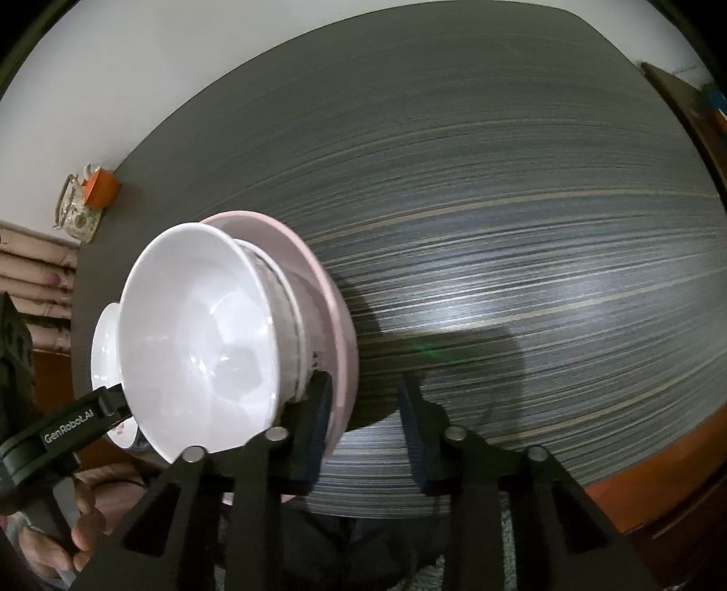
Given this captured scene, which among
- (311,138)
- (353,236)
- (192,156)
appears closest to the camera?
(353,236)

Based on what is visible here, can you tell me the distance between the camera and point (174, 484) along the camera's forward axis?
5.0 cm

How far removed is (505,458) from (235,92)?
43.2cm

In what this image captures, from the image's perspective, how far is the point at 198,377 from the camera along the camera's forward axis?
0.136 m

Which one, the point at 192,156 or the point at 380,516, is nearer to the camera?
the point at 380,516

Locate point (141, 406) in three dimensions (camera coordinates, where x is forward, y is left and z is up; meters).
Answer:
(0.112, 0.121, -0.055)

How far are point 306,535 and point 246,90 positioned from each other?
0.478 metres

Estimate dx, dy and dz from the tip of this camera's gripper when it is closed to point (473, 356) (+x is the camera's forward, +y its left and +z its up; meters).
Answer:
(0.014, -0.059, 0.010)

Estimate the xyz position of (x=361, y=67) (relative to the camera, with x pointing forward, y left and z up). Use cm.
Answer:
(20.0, 0.1, 23.3)

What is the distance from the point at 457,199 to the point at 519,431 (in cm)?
14.0

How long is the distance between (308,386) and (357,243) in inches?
4.02

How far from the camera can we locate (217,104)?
267 mm

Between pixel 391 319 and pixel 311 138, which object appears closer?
pixel 391 319

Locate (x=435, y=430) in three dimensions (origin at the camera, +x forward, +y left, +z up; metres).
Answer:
(0.077, -0.022, -0.037)

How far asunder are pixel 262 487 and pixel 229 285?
0.112m

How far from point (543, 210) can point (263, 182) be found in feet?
0.686

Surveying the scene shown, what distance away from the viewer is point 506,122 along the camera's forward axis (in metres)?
0.149

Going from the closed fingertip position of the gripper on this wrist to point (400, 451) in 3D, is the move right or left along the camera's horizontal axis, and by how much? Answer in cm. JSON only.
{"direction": "right", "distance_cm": 2.1}

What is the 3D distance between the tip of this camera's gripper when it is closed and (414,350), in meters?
0.039

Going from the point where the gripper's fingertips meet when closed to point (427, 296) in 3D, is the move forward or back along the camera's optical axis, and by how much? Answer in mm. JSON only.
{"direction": "forward", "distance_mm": 25}

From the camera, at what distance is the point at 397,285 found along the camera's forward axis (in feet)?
0.525

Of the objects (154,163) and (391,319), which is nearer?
(391,319)

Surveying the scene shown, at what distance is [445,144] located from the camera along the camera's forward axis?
6.41 inches

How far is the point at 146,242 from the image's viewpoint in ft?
0.864

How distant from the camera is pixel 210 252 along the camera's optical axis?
12.1 centimetres

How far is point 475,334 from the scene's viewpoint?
0.144 m

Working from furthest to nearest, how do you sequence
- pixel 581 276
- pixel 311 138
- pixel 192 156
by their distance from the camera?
pixel 192 156 → pixel 311 138 → pixel 581 276
